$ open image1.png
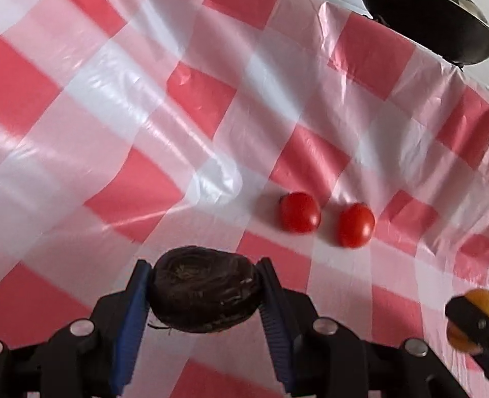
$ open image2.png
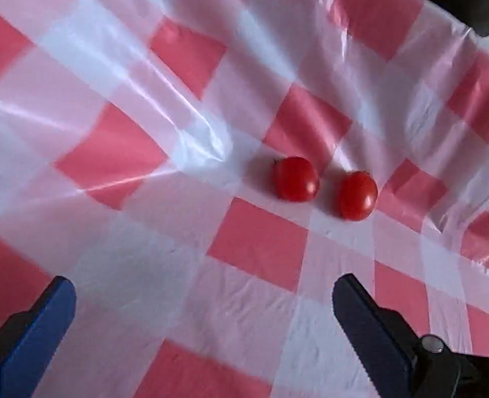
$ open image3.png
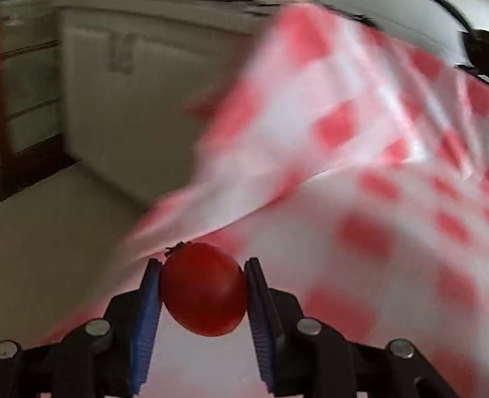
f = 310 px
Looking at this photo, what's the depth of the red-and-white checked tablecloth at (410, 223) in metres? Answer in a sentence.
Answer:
It's 0.313 metres away.
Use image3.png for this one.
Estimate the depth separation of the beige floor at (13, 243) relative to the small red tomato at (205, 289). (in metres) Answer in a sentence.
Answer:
It's 0.814 metres deeper.
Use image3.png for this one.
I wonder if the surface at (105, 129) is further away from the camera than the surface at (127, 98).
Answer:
yes
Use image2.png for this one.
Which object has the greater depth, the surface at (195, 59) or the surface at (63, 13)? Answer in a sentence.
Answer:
It would be the surface at (195, 59).
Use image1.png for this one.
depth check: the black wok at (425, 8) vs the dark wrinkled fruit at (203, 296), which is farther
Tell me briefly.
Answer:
The black wok.
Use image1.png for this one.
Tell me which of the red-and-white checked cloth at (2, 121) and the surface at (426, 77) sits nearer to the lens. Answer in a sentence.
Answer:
The red-and-white checked cloth at (2, 121) is closer to the camera.
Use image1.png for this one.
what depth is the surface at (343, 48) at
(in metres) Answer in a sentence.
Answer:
The surface at (343, 48) sits about 0.212 metres away.
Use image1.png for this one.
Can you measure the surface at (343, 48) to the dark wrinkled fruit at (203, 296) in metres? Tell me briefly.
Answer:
About 0.204 metres apart.
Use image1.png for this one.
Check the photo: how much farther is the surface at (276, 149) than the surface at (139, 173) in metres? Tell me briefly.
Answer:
0.070 metres, approximately.
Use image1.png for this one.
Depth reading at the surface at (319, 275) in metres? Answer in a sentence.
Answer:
I'd say 0.219 metres.
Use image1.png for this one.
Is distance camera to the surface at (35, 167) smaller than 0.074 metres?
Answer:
no
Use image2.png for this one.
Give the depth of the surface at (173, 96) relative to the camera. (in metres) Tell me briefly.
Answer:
About 0.197 metres.
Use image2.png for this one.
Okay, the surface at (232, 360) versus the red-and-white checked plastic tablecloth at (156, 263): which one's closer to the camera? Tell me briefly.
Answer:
Closer: the surface at (232, 360)
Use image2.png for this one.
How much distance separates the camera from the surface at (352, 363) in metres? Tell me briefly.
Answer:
Looks like 0.148 metres.
